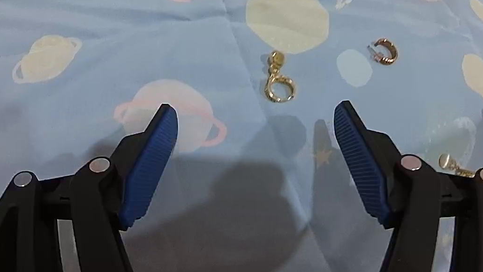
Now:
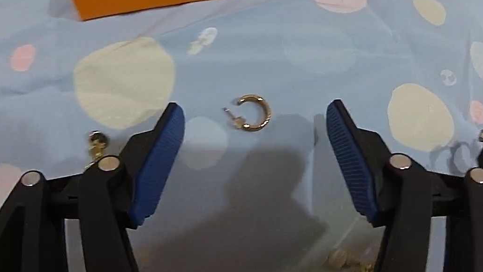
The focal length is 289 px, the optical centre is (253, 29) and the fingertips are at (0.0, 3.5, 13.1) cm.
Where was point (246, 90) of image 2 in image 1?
[379, 36]
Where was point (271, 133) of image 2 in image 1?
[398, 67]
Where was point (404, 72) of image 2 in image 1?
[468, 47]
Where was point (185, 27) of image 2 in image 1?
out of view
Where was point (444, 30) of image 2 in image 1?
out of view
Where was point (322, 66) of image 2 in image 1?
[420, 31]
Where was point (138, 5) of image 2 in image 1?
out of view
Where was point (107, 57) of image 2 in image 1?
out of view
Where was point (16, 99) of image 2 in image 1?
[179, 24]
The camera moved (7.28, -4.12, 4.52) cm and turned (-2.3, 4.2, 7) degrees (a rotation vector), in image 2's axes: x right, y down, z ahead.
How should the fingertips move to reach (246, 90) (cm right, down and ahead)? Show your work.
Match in image 1: (379, 36)
Lens distortion: too large to triangulate
Estimated depth ~ 14.1 cm
Right of the camera = (x - centre x) * depth / focal length = (246 - 253) * 14.1 / 289 = -0.3 cm
Down from the camera = (y - centre y) * depth / focal length = (90 - 29) * 14.1 / 289 = 3.0 cm
From the fingertips = (right, down, depth) - fingertips = (-0.3, 3.0, 14.1) - (0.0, 3.5, 13.1) = (-0.3, -0.5, 1.0) cm
Between the fingers? maybe
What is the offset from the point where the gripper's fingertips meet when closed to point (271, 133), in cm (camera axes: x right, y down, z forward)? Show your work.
Match in image 1: (398, 67)
Lens distortion: too large to triangulate
Estimated depth ~ 12.8 cm
Right of the camera ~ 0.8 cm
Down from the camera ~ 4.8 cm
From the fingertips = (right, down, depth) - fingertips = (0.8, 4.8, 12.8) - (0.0, 3.5, 13.1) = (0.8, 1.3, -0.3) cm
Between the fingers? maybe
